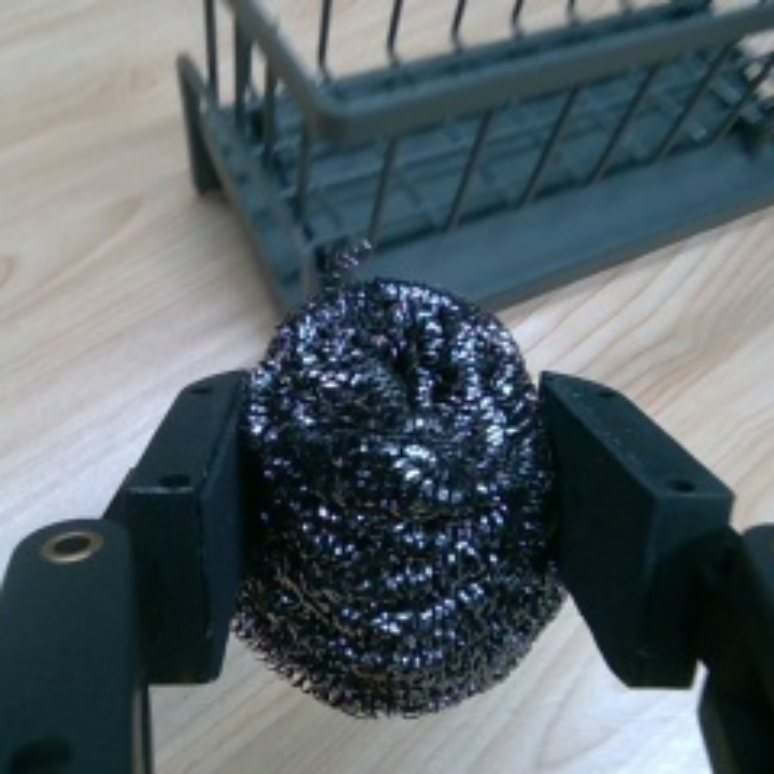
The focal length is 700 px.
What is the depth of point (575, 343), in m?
0.246
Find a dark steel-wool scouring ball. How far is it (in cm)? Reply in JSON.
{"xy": [398, 591], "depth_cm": 8.5}
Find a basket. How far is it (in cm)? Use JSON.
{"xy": [337, 130], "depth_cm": 14.1}
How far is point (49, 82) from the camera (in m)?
0.285
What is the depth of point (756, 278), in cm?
26.9
